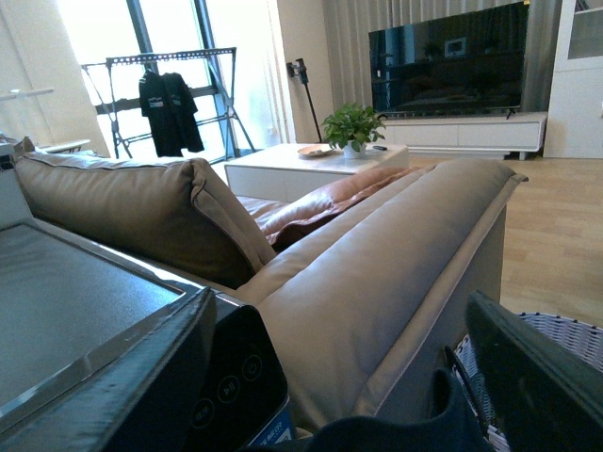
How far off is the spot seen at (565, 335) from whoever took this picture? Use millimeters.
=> 875 millimeters
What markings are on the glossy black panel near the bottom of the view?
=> Small circular icons
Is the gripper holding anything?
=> Nothing that can be seen
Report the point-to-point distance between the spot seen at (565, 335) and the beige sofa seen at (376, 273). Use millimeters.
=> 620 millimeters
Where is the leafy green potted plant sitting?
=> It is on the low white table beyond the sofa.
